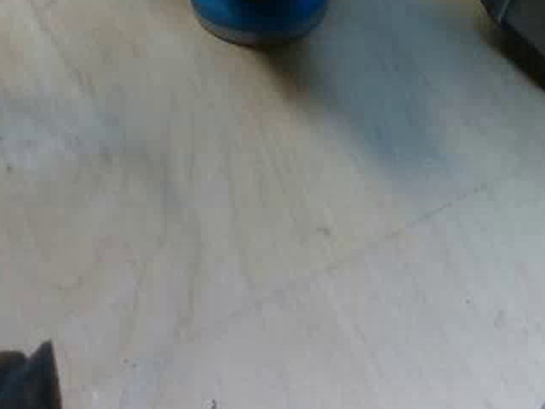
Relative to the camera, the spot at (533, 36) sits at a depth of 34 centimetres.
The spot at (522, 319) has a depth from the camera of 29 centimetres.
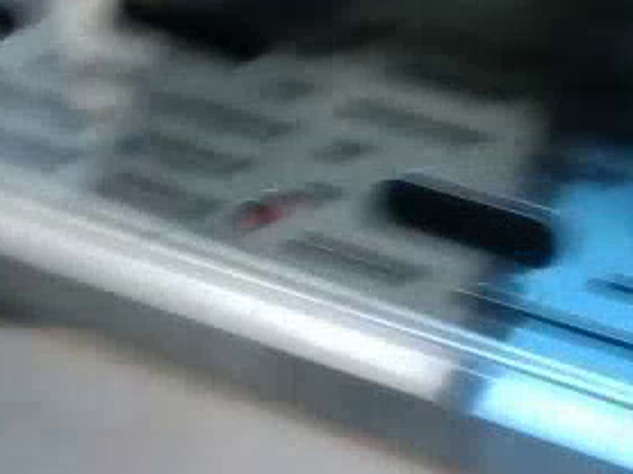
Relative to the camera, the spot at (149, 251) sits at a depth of 39 centimetres.
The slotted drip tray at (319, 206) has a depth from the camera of 39 centimetres.
